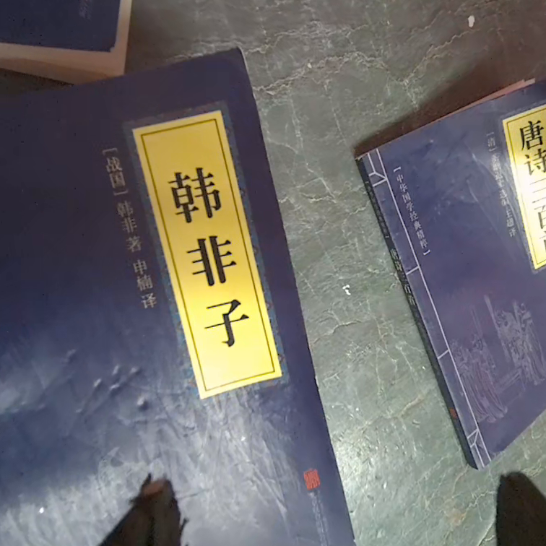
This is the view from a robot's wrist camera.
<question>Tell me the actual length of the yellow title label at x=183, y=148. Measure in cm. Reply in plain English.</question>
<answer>Taking its longest dimension, the yellow title label at x=183, y=148 measures about 8.9 centimeters.</answer>
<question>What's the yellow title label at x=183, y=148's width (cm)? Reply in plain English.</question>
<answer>The breadth of the yellow title label at x=183, y=148 is about 2.9 centimeters.</answer>
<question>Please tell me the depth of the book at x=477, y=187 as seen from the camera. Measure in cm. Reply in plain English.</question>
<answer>The book at x=477, y=187 sits 28.8 centimeters from the camera.</answer>
